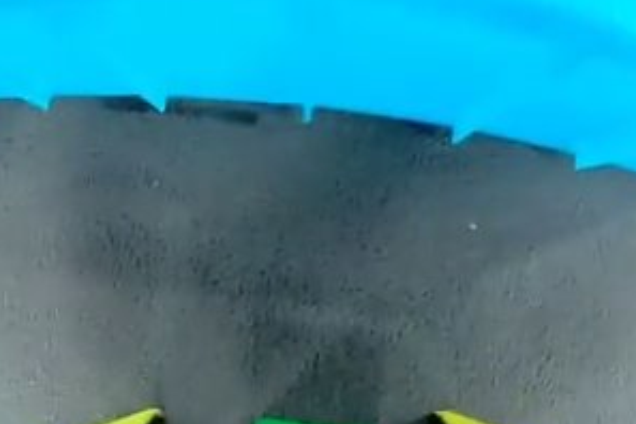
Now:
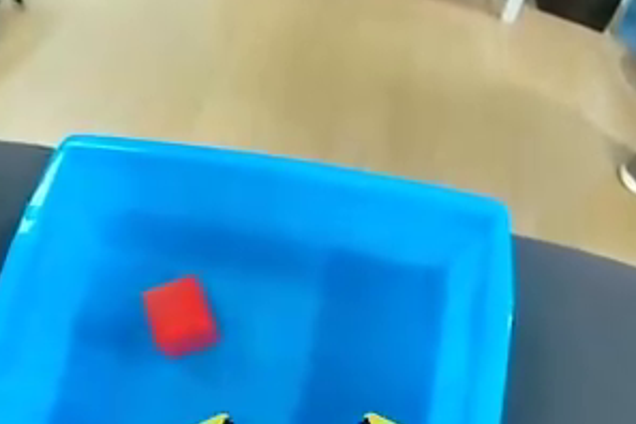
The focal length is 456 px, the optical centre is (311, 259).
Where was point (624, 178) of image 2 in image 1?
out of view
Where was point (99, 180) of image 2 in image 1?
out of view
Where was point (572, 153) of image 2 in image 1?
out of view
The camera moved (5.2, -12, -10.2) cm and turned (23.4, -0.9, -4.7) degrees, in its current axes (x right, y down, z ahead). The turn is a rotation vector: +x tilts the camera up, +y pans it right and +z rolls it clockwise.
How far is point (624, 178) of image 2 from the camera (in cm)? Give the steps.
In image 1: out of view, so can't triangulate
Estimated depth ≈ 109.6 cm
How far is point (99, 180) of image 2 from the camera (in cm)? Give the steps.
In image 1: out of view, so can't triangulate
Estimated depth ≈ 22.2 cm
